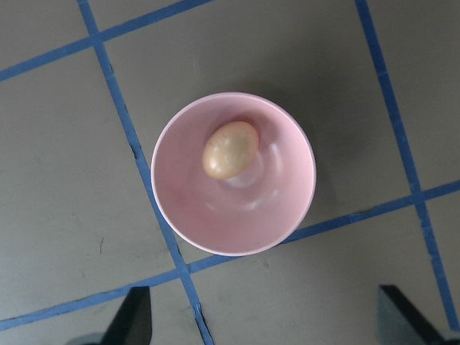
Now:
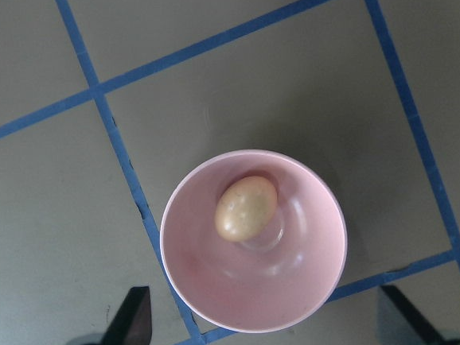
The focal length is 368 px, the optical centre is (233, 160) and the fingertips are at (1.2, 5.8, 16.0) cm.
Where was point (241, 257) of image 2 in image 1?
[224, 194]
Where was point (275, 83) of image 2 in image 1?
[261, 38]
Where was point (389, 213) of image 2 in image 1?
[357, 161]
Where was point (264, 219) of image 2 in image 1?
[247, 159]
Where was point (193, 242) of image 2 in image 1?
[182, 179]
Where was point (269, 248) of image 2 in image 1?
[250, 186]
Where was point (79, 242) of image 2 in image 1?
[77, 179]
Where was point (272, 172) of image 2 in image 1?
[256, 119]
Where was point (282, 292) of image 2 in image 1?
[258, 223]
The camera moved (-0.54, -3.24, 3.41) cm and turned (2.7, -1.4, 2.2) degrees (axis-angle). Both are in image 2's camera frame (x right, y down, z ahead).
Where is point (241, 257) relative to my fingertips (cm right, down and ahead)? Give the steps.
Same point in image 1: (224, 194)
Lens distortion: small
With the camera's turn undone = (224, 194) rotated by (-2.7, 1.4, -2.2) degrees = (235, 212)
Shift in y = 212 - 257 = -45 px
Pixels from centre = 212 - 160 = 52 px
Depth = (focal length · move down - pixels from centre · move ahead) / shift = (368 · (-3.24) - 52 · 3.41) / (-45) = (-1192.32 - 177.32) / (-45) = -1369.64 / (-45) = 30.4 cm
Right of the camera = (x - centre x) · depth / focal length = (241 - 233) · 30.4 / 368 = 0.7 cm
Down from the camera = (y - centre y) · depth / focal length = (257 - 160) · 30.4 / 368 = 8.0 cm
Offset = (right, down, depth) - fingertips = (0.7, 8.0, 30.4) - (1.2, 5.8, 16.0) = (-0.5, 2.2, 14.4) cm
Between the fingers? no
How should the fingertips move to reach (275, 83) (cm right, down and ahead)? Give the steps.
Same point in image 1: (261, 38)
Lens distortion: small
With the camera's turn undone = (261, 38) rotated by (-2.7, 1.4, -2.2) degrees = (265, 56)
Shift in y = 56 - 83 = -27 px
Pixels from centre = 56 - 160 = -104 px
Depth = (focal length · move down - pixels from centre · move ahead) / shift = (368 · (-3.24) - (-104) · 3.41) / (-27) = (-1192.32 - (-354.64)) / (-27) = -837.68 / (-27) = 31.0 cm
Right of the camera = (x - centre x) · depth / focal length = (275 - 233) · 31.0 / 368 = 3.5 cm
Down from the camera = (y - centre y) · depth / focal length = (83 - 160) · 31.0 / 368 = -6.5 cm
Offset = (right, down, depth) - fingertips = (3.5, -6.5, 31.0) - (1.2, 5.8, 16.0) = (2.3, -12.3, 15.0) cm
Between the fingers? no
